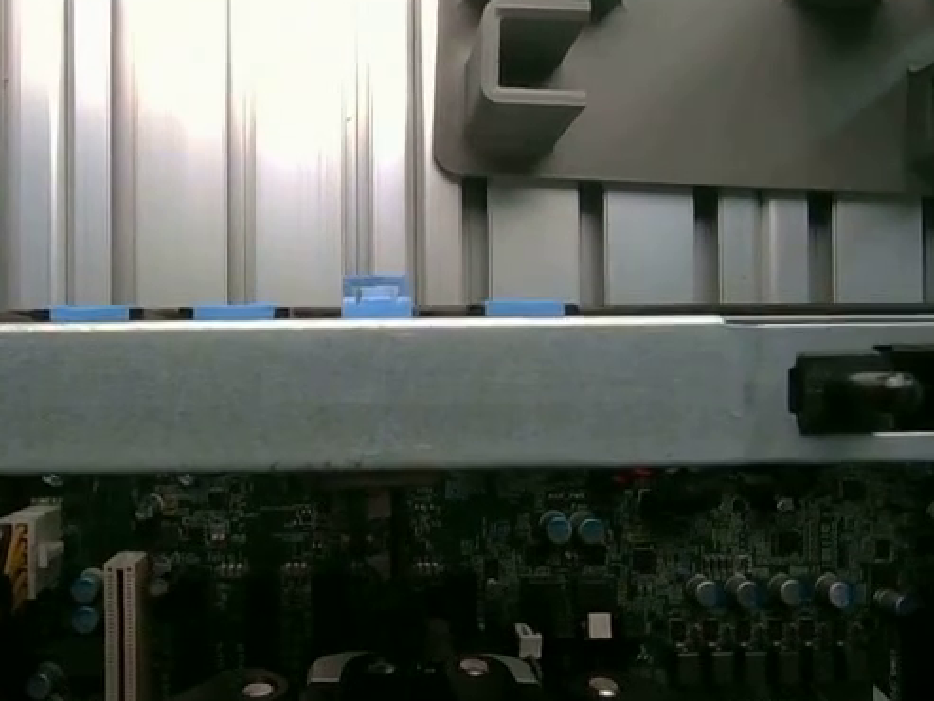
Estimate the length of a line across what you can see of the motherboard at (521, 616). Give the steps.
Physical span: about 27.6 cm
Endpoints: (28, 623), (916, 611)
Span in the image = sqrt((916 - 28)^2 + (623 - 611)^2) = 888 px
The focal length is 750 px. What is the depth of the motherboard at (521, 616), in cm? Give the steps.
Depth = focal length * physical span / span in the image = 750 * 27.6 / 888 = 23.3 cm
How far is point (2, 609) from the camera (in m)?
0.19
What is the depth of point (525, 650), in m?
0.21
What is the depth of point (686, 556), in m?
0.23
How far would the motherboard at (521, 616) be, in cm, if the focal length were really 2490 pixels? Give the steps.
Depth = focal length * physical span / span in the image = 2490 * 27.6 / 888 = 77.4 cm
